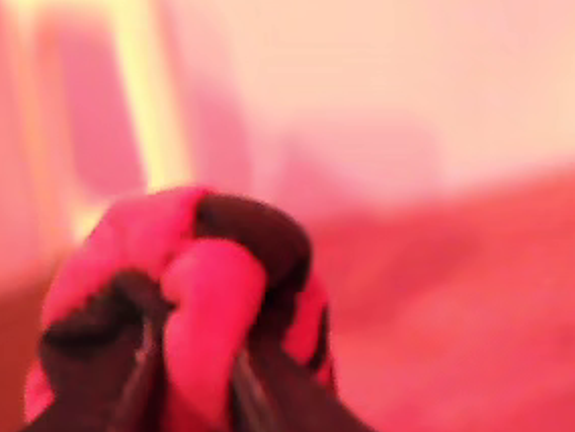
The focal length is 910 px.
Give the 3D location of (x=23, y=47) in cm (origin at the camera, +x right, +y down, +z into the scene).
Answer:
(-9.5, -6.1, 31.9)

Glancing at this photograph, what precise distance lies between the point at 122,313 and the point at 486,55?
0.487 m

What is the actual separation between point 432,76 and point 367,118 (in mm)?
47

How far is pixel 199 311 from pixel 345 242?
1.454ft

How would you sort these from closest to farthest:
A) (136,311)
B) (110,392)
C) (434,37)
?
(110,392) < (136,311) < (434,37)

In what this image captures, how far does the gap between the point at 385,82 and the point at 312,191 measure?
0.081 metres

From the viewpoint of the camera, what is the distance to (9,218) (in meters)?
0.339

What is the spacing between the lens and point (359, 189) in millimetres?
593

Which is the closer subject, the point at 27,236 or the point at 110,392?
the point at 110,392

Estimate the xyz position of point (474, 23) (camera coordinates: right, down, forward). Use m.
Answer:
(0.111, -0.116, 0.562)

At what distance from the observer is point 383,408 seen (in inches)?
17.84

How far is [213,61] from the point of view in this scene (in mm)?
504

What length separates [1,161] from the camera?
0.328 meters

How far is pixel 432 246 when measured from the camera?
21.82 inches

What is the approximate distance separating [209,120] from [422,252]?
144 millimetres

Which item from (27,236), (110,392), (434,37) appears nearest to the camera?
(110,392)

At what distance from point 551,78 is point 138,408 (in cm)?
54.9

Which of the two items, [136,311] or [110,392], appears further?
[136,311]

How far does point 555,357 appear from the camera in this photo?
0.483 meters

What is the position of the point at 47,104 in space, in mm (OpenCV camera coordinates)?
(-91, -42, 338)

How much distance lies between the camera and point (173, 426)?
0.363 ft

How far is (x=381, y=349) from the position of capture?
484mm
